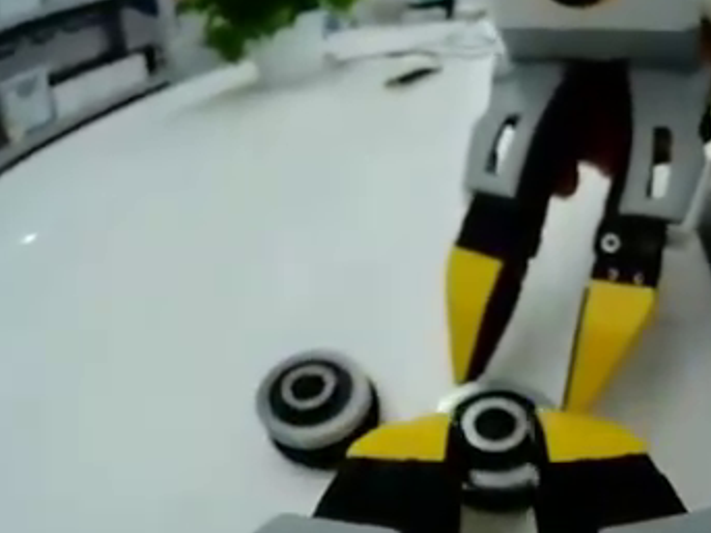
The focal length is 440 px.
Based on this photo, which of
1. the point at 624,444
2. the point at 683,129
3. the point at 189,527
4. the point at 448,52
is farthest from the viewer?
the point at 448,52

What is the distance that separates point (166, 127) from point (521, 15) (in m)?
0.673

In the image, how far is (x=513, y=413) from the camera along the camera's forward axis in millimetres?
122

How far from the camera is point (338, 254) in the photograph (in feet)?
0.832

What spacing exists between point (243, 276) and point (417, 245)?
10.3 centimetres

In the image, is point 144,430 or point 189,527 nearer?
point 189,527

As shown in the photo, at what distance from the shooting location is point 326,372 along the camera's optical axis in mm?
153

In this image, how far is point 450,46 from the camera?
87.9 cm

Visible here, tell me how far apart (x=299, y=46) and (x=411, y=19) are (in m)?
1.483

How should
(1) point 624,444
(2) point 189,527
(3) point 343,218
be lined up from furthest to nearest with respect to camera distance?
(3) point 343,218
(2) point 189,527
(1) point 624,444

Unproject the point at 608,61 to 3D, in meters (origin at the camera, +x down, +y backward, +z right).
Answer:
(-0.073, -0.124, 0.087)

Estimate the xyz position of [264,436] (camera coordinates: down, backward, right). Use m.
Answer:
(0.064, -0.159, -0.038)

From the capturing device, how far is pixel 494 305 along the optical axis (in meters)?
0.144

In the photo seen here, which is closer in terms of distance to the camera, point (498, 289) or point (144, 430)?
point (498, 289)

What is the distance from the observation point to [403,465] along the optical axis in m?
0.082

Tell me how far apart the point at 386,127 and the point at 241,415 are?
34.6 cm

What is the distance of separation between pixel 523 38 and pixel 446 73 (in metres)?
0.561

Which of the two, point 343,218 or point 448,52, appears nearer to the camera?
point 343,218

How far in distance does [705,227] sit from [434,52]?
74.1 cm

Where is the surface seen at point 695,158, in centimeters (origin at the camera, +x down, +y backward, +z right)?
(-3.2, -10.3, 10.3)

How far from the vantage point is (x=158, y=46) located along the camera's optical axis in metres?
2.498

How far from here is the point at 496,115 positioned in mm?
152

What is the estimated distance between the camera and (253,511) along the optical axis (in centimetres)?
13.3
